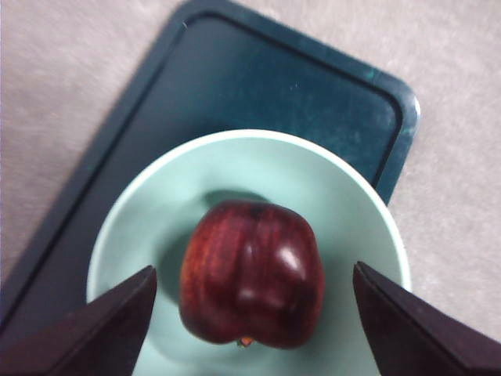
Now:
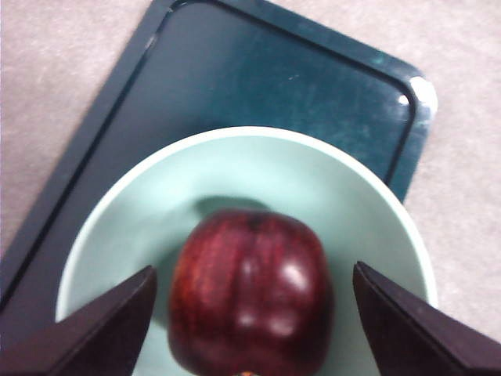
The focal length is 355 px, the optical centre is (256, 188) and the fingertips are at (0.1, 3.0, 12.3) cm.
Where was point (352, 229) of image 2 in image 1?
[341, 220]
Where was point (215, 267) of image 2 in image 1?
[222, 246]
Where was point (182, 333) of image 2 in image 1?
[193, 302]
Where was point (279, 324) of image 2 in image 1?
[276, 296]
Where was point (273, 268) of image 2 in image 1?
[271, 249]
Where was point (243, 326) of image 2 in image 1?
[245, 297]
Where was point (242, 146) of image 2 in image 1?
[246, 146]
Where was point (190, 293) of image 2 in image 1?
[200, 267]
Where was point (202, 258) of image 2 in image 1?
[211, 238]
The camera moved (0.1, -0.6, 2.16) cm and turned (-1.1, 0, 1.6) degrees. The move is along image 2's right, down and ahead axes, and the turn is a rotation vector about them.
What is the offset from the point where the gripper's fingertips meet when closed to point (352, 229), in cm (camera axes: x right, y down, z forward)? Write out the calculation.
Match in image 1: (341, 220)
Lens distortion: small
Without the rotation = (341, 220) rotated by (1.1, 0, -1.6) degrees = (342, 211)
Disparity in y = 211 - 229 = -18 px
Pixels from centre = 211 - 188 = 23 px
Depth = (focal length * move down - pixels from centre * move ahead) / disparity = (355 * (-0.6) - 23 * 2.16) / (-18) = (-213 - 49.68) / (-18) = -262.68 / (-18) = 14.6 cm
Right of the camera = (x - centre x) * depth / focal length = (352 - 256) * 14.6 / 355 = 3.9 cm
Down from the camera = (y - centre y) * depth / focal length = (229 - 188) * 14.6 / 355 = 1.7 cm
Offset = (right, down, depth) - fingertips = (3.9, 1.7, 14.6) - (0.1, 3.0, 12.3) = (3.8, -1.3, 2.3) cm
Between the fingers? no
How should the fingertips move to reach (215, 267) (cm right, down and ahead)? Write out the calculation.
Match in image 1: (222, 246)
Lens distortion: small
Without the rotation = (222, 246) rotated by (1.1, 0, -1.6) degrees = (224, 240)
Disparity in y = 240 - 267 = -27 px
Pixels from centre = 240 - 188 = 52 px
Depth = (focal length * move down - pixels from centre * move ahead) / disparity = (355 * (-0.6) - 52 * 2.16) / (-27) = (-213 - 112.32) / (-27) = -325.32 / (-27) = 12.0 cm
Right of the camera = (x - centre x) * depth / focal length = (215 - 256) * 12.0 / 355 = -1.4 cm
Down from the camera = (y - centre y) * depth / focal length = (267 - 188) * 12.0 / 355 = 2.7 cm
Offset = (right, down, depth) - fingertips = (-1.4, 2.7, 12.0) - (0.1, 3.0, 12.3) = (-1.5, -0.3, -0.3) cm
Between the fingers? yes
